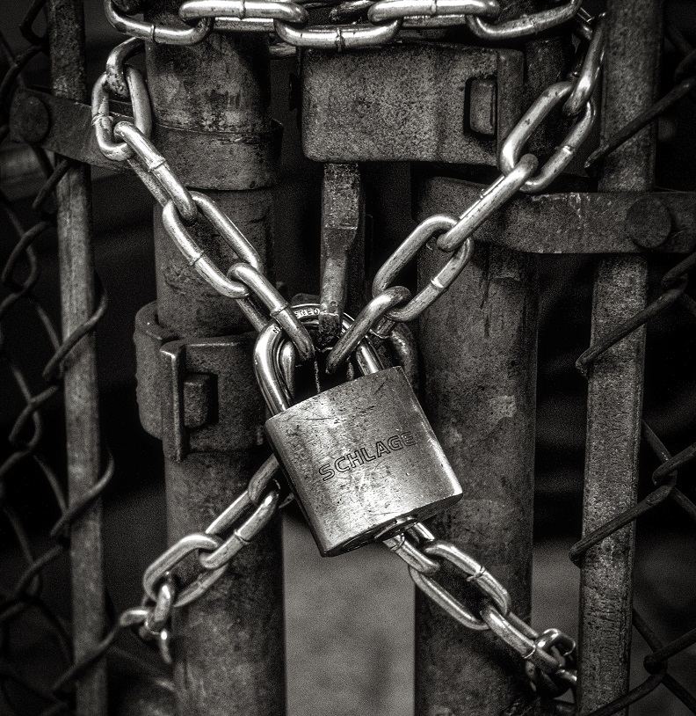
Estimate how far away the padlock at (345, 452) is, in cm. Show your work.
Edge pixels: (273, 322), (374, 541)
Actual size ≈ 7.7 cm
Size in the image = √((374 - 273)² + (541 - 322)²) = 241 px
Focal length ≈ 2550 px
Depth = focal length × actual size / size in the image = 2550 × 7.7 / 241 = 81.5 cm
